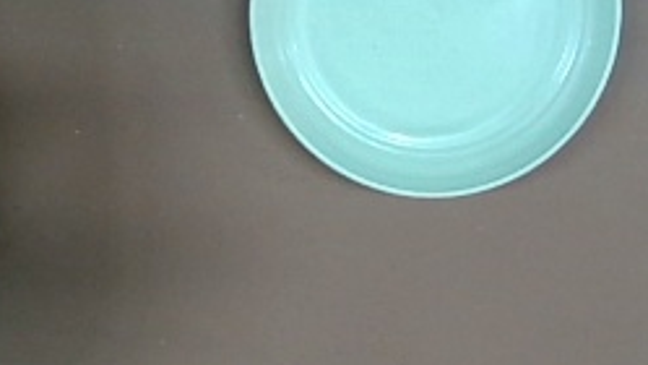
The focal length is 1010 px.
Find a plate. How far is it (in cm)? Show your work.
Pixel: (435, 9)
Edges: (251, 11), (620, 11)
Apparent span = 620 - 251 = 369 px
Actual span ≈ 19.9 cm
Distance from the camera = focal length · actual span / apparent span = 1010 · 19.9 / 369 = 54.5 cm
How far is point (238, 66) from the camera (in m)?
0.565
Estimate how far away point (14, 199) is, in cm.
57.4
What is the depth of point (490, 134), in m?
0.564
